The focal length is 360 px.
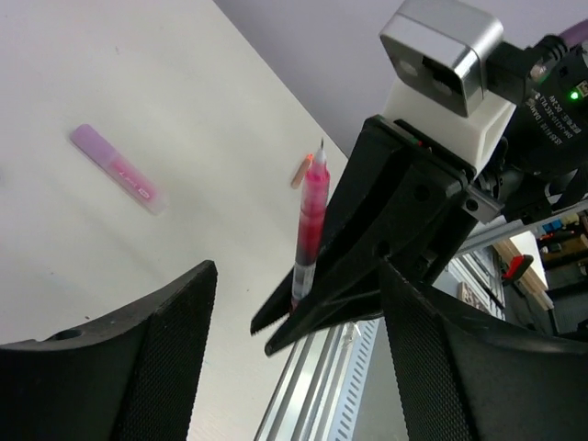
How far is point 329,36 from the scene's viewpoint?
698 mm

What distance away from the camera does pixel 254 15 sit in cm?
71.9

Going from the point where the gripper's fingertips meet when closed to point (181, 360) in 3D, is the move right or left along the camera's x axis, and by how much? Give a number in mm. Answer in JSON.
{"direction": "left", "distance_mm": 34}

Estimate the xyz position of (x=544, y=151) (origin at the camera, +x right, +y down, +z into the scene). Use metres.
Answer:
(0.133, -0.039, 0.193)

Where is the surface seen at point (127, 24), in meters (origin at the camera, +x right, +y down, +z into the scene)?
(-0.238, -0.274, 0.493)

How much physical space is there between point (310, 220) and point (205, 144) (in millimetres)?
400

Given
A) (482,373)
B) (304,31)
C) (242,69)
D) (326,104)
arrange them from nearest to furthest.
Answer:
(482,373) → (242,69) → (304,31) → (326,104)

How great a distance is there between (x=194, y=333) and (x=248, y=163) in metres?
0.443

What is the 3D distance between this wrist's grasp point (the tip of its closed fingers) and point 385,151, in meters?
0.068

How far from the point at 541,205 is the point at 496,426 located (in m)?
0.234

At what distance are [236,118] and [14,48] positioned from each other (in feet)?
0.917

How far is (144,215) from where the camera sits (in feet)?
1.288

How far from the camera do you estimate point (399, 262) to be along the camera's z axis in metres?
0.177

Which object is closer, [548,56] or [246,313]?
[548,56]

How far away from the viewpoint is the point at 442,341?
82mm

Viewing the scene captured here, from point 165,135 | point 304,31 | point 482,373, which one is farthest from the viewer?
point 304,31

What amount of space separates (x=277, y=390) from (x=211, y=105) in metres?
0.407

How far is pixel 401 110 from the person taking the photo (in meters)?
0.177

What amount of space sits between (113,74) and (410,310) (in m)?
0.473

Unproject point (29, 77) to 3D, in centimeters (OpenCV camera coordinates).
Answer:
(-27.9, -14.9, 36.8)

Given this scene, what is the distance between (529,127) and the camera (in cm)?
19.3

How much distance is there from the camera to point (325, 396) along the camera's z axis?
45.7 cm

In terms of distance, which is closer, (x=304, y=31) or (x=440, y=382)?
(x=440, y=382)

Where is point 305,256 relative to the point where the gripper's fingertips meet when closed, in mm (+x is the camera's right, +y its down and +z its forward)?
(4, -4, 7)

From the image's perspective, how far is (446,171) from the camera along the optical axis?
0.156 m

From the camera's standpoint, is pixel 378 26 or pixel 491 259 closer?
pixel 378 26

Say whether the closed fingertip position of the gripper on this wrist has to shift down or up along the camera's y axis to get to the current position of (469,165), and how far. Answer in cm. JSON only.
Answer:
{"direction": "up", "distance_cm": 4.4}
